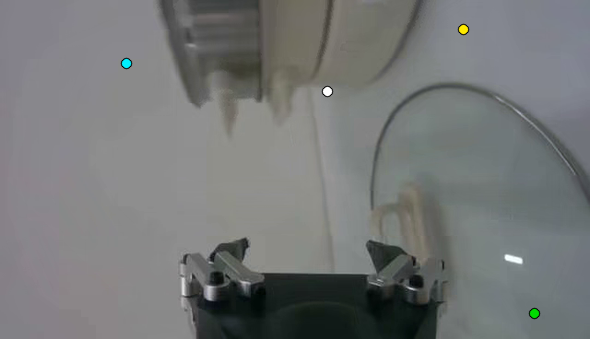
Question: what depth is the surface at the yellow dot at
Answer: 23.3cm

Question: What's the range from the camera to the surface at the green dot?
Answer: 21.5cm

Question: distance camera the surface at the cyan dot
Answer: 60.7cm

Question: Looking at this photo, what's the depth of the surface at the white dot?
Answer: 54.5cm

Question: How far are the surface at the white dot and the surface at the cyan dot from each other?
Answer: 41.1cm

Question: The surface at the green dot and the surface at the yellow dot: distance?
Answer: 21.6cm

